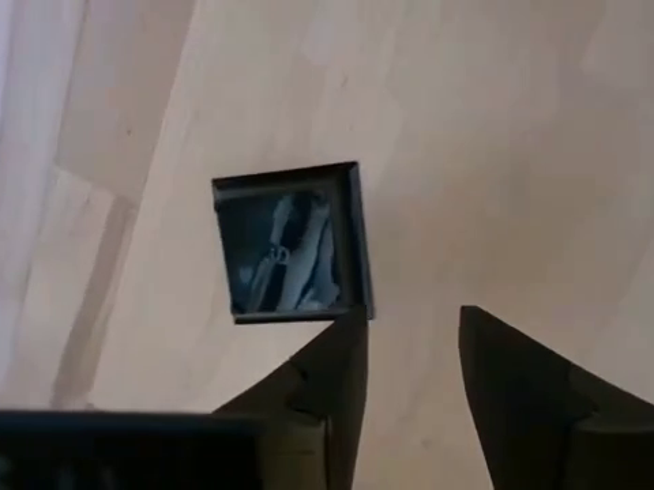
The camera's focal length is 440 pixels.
| viewer distance to the spot at (x=578, y=373) (mm) | 68 |
| depth reading for the spot at (x=474, y=365) (mm) | 84 |
| the spot at (x=220, y=257) depth (from camera) (mm) | 194 |
